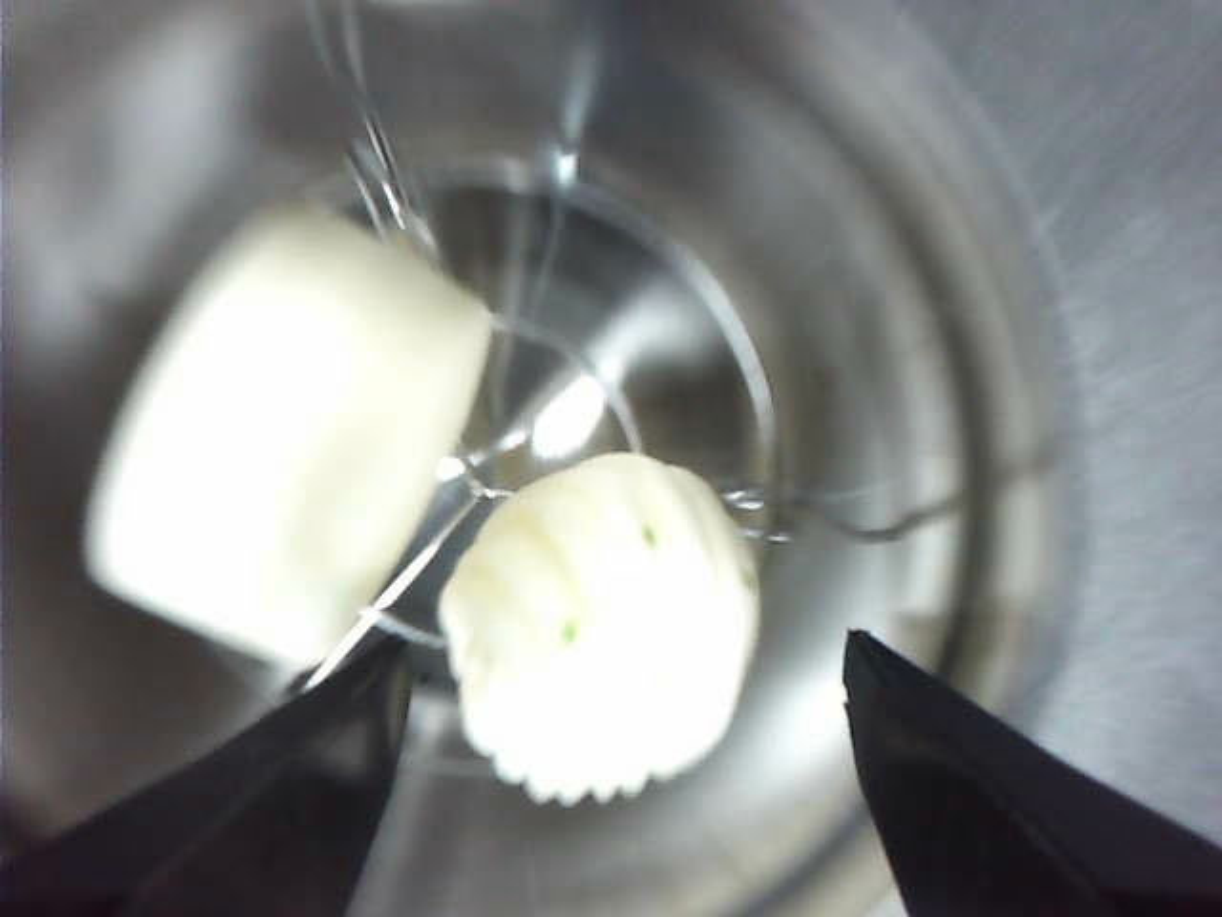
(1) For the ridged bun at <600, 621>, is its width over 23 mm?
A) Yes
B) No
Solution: A) Yes
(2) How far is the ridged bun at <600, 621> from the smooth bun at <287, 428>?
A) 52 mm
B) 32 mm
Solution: A) 52 mm
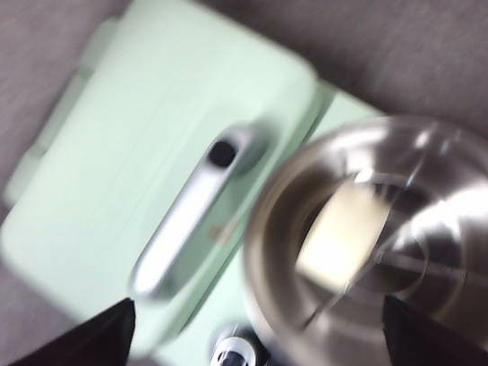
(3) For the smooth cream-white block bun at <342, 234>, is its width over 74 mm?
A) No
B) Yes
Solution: A) No
